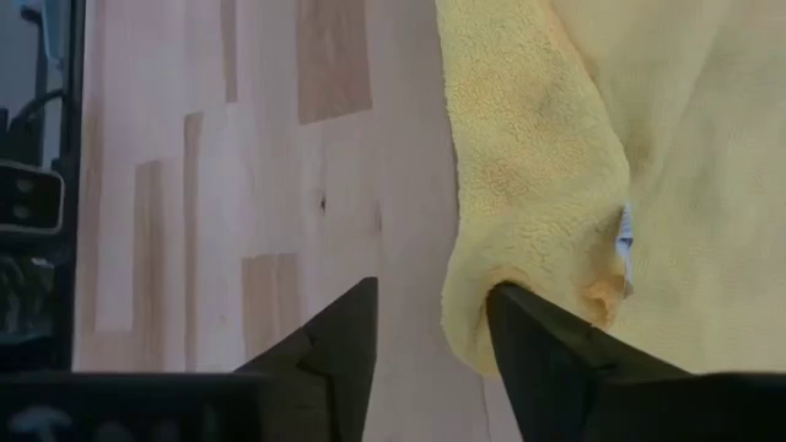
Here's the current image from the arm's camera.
Input: The towel at pixel (615,96), relative to the gripper: left side or right side?
Output: Right
Input: Looking at the wrist camera feed, what's the up/down separation between the towel at pixel (615,96) and the gripper's pointing line?
Output: Up by 47 mm
Input: Determine if the end effector, advanced 75 mm along its pointing direction, would still be short of the towel at pixel (615,96).
Output: Yes
